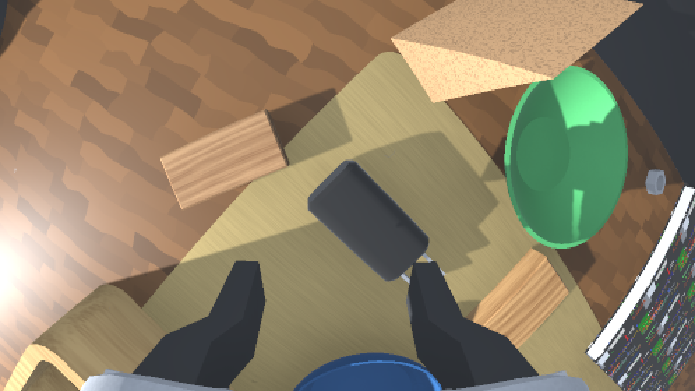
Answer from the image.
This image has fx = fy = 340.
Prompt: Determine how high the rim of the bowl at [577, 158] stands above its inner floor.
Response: Approximately 24 millimetres.

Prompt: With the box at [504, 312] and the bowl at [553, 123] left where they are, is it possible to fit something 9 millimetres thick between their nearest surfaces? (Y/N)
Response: Y.

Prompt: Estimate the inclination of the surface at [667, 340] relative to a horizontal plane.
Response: Approximately 0°.

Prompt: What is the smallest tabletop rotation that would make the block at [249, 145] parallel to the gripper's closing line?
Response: Approximately 22°.

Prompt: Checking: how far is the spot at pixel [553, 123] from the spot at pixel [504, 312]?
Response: Approximately 97 millimetres.

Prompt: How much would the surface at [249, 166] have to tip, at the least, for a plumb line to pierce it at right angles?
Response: Approximately 0°.

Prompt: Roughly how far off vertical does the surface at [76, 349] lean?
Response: Approximately 0°.

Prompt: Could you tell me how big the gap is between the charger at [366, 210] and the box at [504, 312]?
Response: Approximately 37 millimetres.

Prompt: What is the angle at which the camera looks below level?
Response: Approximately 78°.

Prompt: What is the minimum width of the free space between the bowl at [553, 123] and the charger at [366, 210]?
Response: Approximately 37 millimetres.

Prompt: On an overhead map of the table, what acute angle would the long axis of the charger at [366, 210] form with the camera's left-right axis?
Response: Approximately 45°.

